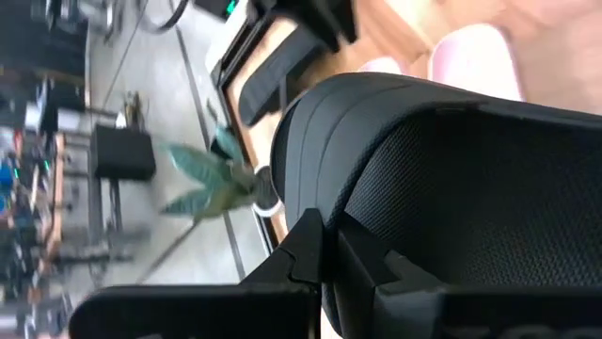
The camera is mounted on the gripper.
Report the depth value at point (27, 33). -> 14.3 ft.
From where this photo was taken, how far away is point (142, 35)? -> 14.2 ft.
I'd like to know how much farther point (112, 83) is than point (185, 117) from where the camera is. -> 5.9 ft.
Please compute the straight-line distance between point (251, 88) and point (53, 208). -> 10.9 ft.
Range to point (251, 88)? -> 2.0 ft.
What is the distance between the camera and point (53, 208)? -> 9.6 ft.
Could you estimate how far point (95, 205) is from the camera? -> 10.6 ft.
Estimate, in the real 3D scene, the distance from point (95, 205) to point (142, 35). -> 8.4 ft.
